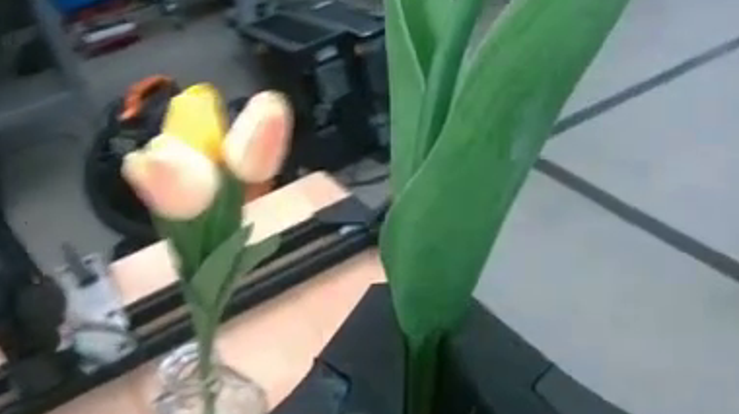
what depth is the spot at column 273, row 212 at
785 millimetres

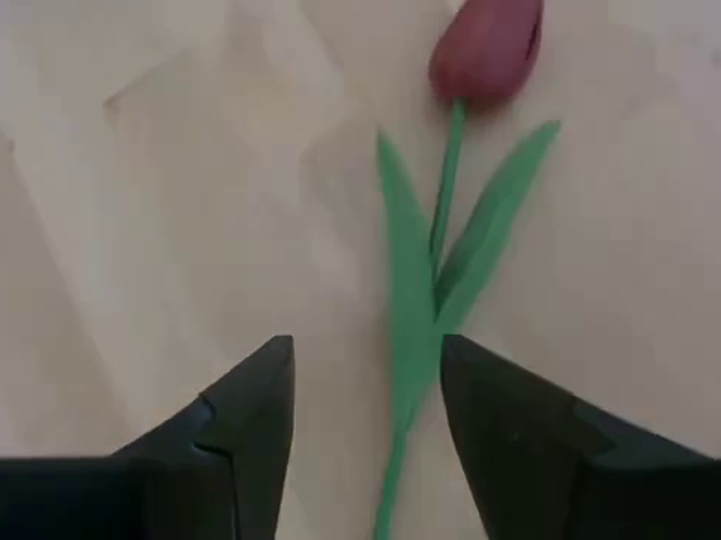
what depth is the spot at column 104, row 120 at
195 millimetres

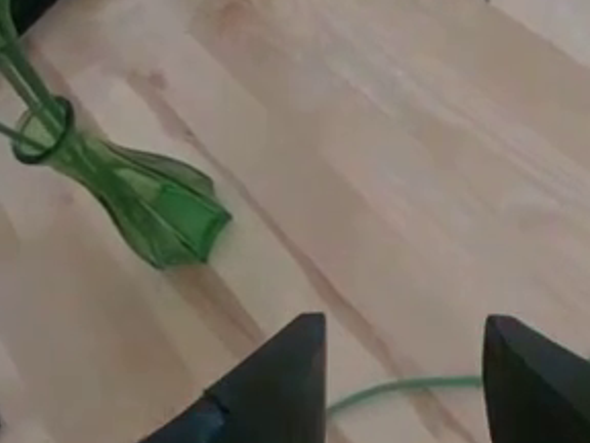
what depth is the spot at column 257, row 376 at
79 millimetres

